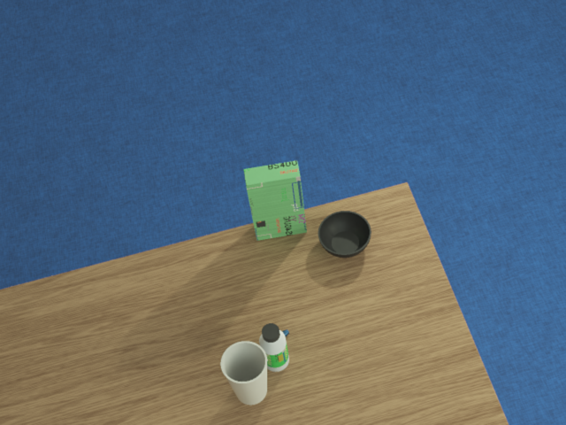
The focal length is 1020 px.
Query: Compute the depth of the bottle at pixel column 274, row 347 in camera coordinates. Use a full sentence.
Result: The camera is separated from the bottle at pixel column 274, row 347 by 5.6 feet.
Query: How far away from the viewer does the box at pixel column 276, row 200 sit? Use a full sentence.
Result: The range from the camera to the box at pixel column 276, row 200 is 6.0 feet.
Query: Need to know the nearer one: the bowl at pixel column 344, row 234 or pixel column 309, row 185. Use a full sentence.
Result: In this photo, of the bowl at pixel column 344, row 234 and pixel column 309, row 185, the one closer to the camera is the bowl at pixel column 344, row 234.
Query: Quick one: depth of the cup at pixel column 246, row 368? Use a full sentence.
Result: Relative to the camera, the cup at pixel column 246, row 368 sits at a depth of 5.7 feet.
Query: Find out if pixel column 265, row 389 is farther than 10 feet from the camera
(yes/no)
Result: No.
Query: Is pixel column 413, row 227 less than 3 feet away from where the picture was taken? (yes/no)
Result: No.
